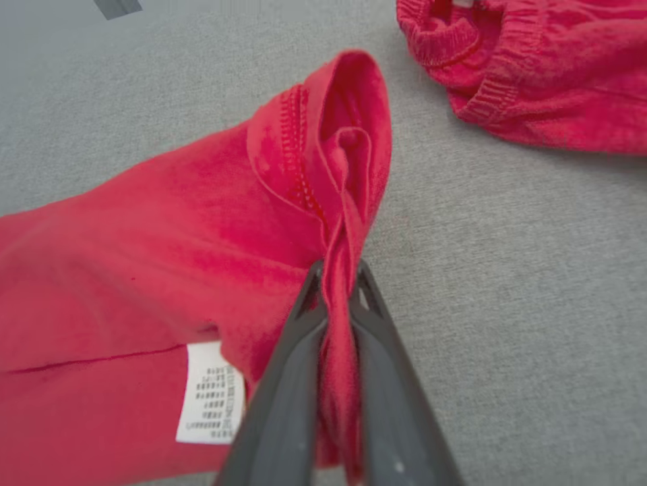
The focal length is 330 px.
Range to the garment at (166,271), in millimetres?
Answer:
Roughly 142 mm from the viewpoint.
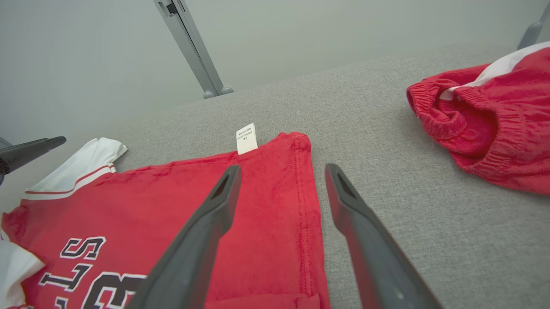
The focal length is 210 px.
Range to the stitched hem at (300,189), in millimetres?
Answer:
Roughly 203 mm from the viewpoint.
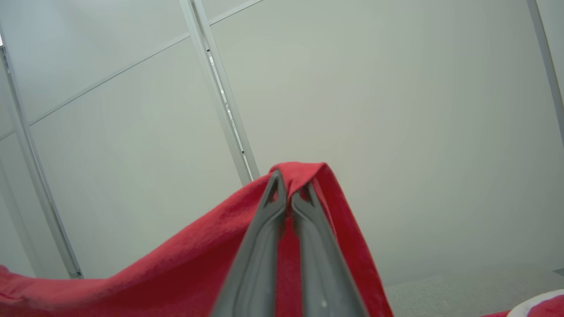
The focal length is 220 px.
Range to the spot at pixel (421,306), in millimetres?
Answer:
Roughly 404 mm from the viewpoint.
